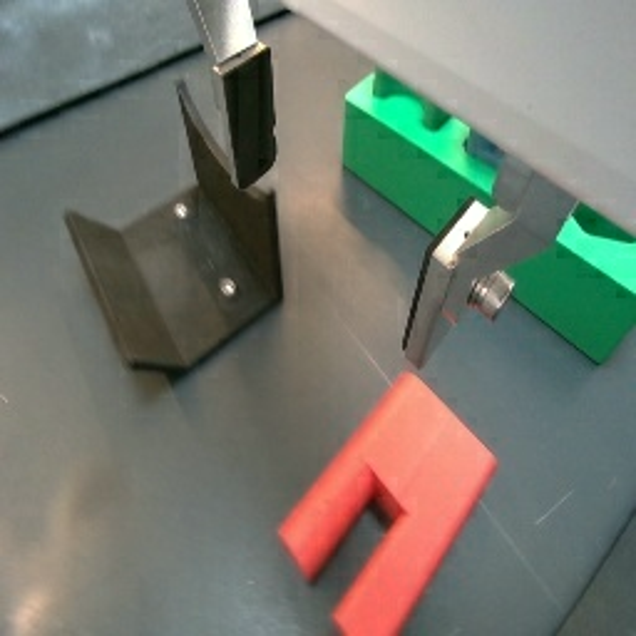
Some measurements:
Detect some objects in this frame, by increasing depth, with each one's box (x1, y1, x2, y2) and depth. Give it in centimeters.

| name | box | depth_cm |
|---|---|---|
| red U-shaped block | [278, 373, 497, 636] | 20.2 |
| green block | [343, 75, 636, 363] | 23.7 |
| black plastic holder | [65, 82, 283, 370] | 27.9 |

